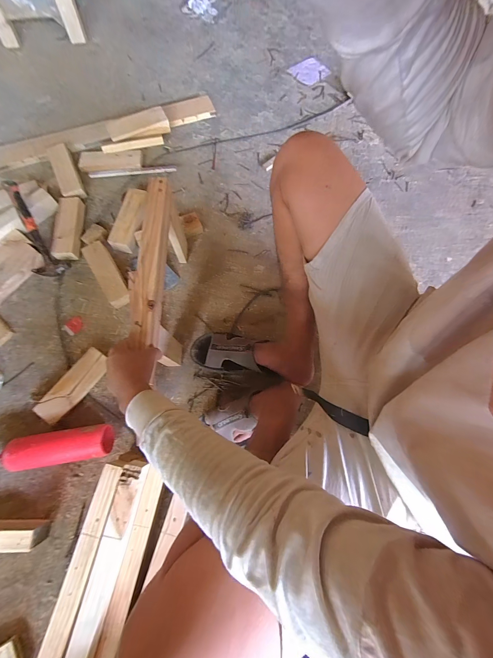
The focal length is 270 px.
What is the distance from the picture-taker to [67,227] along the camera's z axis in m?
0.797

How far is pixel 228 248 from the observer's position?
828mm

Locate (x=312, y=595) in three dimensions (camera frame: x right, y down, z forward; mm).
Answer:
(44, 178, 180)

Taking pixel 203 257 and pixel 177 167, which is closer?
pixel 203 257

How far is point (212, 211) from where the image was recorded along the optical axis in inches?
33.88

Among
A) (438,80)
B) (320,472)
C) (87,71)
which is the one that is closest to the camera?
(438,80)

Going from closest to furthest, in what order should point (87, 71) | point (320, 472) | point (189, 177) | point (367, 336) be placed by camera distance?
point (320, 472) < point (367, 336) < point (189, 177) < point (87, 71)

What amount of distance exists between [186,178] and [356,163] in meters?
0.591

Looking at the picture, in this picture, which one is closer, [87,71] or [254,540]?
[254,540]

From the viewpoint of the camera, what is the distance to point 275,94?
3.422 ft

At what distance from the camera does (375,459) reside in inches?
14.54

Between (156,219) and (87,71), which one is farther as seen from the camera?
(87,71)

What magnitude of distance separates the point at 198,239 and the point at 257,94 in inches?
27.04

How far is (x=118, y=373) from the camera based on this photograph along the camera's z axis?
394 millimetres

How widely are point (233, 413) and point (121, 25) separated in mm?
1667

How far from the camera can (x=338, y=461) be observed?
373 millimetres

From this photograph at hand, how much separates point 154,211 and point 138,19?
1287 mm

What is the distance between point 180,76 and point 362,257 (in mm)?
1167

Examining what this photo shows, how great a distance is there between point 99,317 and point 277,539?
2.361 feet

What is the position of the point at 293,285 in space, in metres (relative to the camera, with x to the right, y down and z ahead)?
(0.098, -0.090, 0.558)

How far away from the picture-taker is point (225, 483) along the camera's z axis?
10.37 inches

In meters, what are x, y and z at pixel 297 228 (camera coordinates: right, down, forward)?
(0.096, -0.191, 0.509)

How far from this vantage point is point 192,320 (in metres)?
0.755
